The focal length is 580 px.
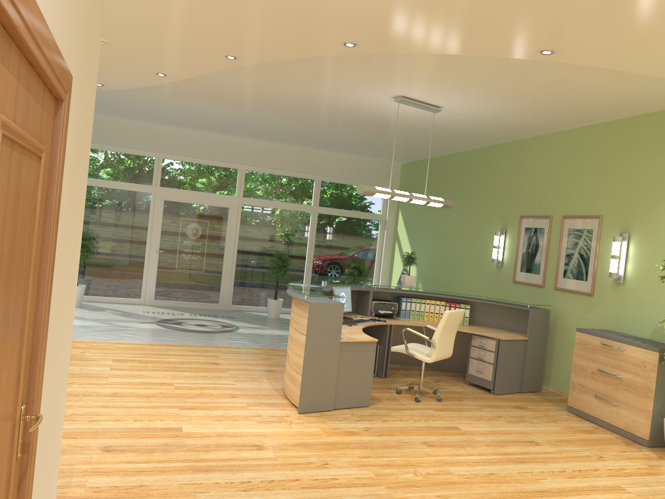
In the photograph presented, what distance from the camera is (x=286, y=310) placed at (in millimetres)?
12237

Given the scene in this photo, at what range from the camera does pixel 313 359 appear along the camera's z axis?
218 inches

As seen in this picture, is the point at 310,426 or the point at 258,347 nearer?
the point at 310,426

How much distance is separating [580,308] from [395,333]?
2.45m

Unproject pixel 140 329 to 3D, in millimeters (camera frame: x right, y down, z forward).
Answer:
(-2948, 1222, 8848)

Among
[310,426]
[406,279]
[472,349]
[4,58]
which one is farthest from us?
[406,279]

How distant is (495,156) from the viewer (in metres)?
9.37

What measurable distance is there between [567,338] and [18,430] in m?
7.05

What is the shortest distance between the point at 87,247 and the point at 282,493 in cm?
787

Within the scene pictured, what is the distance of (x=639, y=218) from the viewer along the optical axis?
21.5 ft

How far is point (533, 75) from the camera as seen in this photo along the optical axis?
565cm

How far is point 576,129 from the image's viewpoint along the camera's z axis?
25.1 feet

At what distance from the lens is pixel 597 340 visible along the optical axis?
6.32 meters

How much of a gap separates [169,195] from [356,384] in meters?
6.94

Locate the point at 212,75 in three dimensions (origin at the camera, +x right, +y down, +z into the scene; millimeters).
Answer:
(-1443, -2101, 6938)

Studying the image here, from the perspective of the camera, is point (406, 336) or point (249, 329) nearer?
point (406, 336)

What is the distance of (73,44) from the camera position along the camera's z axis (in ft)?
6.14

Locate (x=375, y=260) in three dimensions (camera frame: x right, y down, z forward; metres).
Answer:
(0.96, 0.25, 12.85)

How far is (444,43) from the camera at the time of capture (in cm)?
463

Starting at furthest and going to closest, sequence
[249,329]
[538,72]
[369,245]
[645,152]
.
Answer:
[369,245], [249,329], [645,152], [538,72]

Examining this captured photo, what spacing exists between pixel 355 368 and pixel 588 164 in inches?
162

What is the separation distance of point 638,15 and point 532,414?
4266mm

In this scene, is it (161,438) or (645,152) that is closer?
(161,438)
